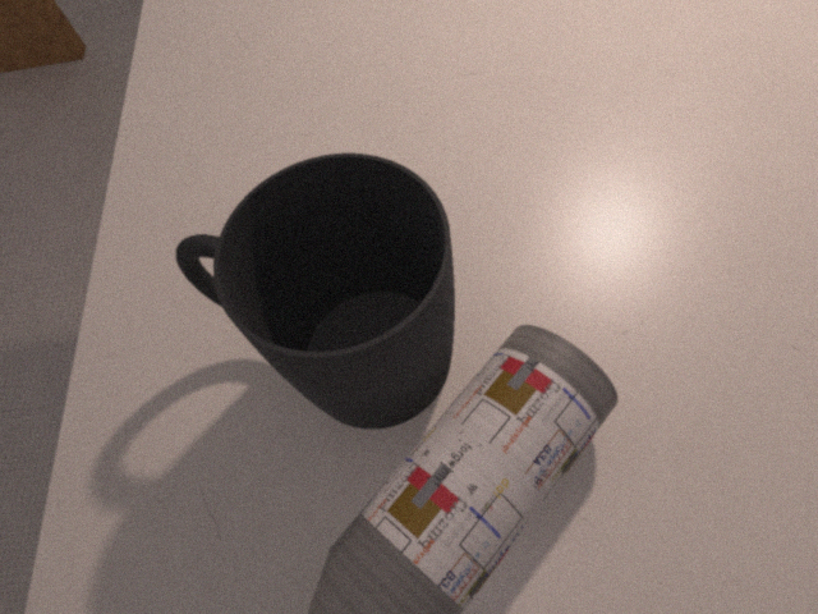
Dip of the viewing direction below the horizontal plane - 61 deg
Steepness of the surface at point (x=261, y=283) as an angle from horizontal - 88 deg
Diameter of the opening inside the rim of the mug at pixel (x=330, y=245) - 3.4 inches
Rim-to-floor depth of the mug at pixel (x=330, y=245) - 4.1 inches
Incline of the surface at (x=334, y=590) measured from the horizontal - 37 deg
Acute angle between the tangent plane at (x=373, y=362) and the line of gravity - 1 deg
